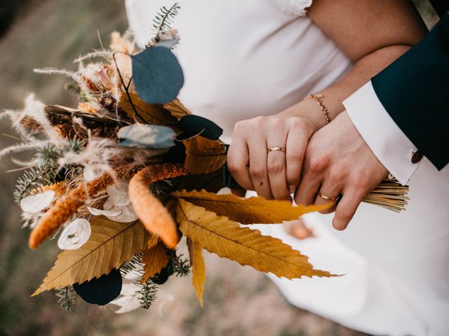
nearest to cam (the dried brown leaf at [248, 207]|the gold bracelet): dried brown leaf
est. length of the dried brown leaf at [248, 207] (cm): 13.7
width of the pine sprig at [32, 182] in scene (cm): 2.2
